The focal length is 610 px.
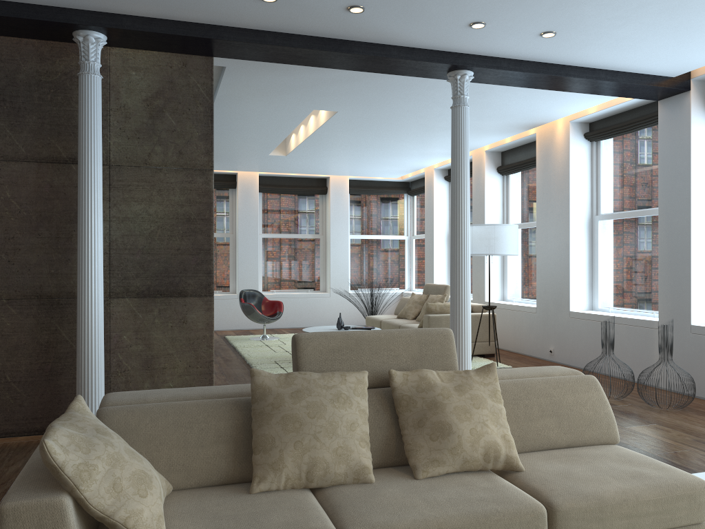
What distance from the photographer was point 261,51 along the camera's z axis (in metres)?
4.70

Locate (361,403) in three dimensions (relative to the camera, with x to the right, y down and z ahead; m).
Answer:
(0.04, 0.58, 2.55)

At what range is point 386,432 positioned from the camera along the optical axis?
263 cm

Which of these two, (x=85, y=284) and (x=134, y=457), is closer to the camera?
(x=134, y=457)

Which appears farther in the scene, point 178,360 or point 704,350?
point 704,350

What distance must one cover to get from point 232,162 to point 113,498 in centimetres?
908

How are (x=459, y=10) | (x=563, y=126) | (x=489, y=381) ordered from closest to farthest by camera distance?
1. (x=489, y=381)
2. (x=459, y=10)
3. (x=563, y=126)

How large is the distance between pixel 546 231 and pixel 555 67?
2991 mm

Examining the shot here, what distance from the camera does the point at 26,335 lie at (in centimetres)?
446

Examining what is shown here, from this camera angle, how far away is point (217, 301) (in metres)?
11.5

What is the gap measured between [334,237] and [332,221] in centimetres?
33

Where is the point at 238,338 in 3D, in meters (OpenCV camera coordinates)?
(-1.90, 1.23, 10.16)

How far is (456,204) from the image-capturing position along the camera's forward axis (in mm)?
5209

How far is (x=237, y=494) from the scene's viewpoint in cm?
228

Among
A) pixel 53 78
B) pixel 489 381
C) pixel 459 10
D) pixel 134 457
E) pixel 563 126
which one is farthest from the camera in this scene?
pixel 563 126

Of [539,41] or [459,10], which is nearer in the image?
[459,10]

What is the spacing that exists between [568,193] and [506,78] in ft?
8.46

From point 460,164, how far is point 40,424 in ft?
12.7

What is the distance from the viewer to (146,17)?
430cm

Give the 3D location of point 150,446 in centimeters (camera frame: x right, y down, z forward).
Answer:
(-78, 70, 235)

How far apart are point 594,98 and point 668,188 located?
1.22 m

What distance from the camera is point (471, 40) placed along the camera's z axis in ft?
15.7

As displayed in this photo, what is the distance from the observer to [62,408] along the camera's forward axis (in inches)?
179
